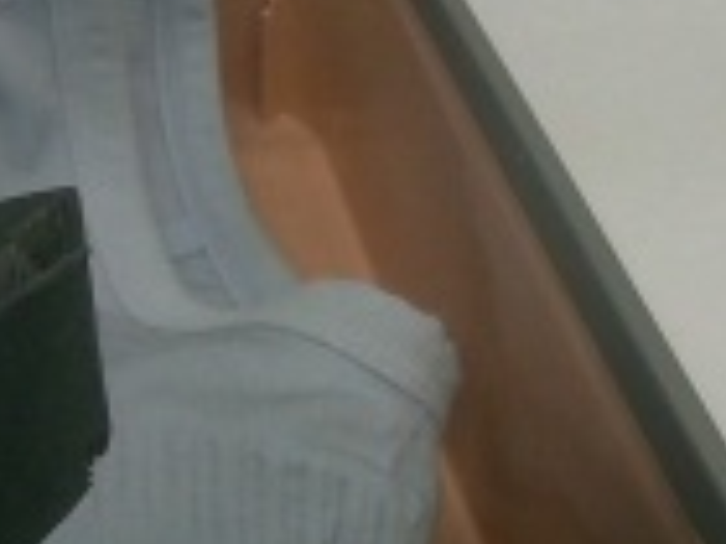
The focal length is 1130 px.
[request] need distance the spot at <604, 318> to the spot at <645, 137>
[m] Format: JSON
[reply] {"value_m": 0.163}
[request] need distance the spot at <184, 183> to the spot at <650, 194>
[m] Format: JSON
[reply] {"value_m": 0.123}
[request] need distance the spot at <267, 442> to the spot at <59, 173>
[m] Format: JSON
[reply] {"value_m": 0.097}
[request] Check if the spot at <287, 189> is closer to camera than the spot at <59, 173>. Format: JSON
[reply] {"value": false}
